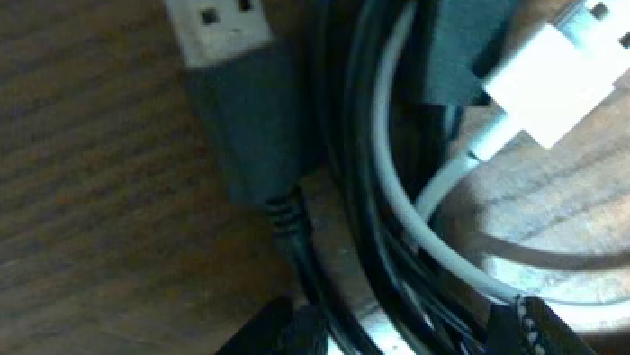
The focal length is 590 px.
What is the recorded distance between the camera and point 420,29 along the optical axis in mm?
83

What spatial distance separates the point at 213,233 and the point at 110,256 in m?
0.016

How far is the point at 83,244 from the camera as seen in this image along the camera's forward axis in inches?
3.82

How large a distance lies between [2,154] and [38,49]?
16 mm

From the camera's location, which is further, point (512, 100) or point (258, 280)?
point (258, 280)

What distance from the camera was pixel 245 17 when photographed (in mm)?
87

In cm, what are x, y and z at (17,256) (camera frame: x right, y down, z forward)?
(-4.4, 1.2, 9.7)

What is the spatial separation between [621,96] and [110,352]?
3.83 inches

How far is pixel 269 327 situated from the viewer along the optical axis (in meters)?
0.085

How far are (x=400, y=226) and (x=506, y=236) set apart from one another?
0.024 m

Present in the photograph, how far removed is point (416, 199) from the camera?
9.4 centimetres

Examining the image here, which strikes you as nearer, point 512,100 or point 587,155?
point 512,100

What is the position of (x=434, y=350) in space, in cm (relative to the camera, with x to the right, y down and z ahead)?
(2.0, 2.9, 9.8)

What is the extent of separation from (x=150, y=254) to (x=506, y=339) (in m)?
0.058

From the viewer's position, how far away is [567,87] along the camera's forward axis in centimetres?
8.0

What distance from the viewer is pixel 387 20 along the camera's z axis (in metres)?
0.085

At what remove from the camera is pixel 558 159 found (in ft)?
0.330

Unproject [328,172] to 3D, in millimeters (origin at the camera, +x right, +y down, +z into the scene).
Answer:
(3, -1, 96)

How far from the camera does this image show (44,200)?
9.5 centimetres

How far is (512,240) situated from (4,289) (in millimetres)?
82
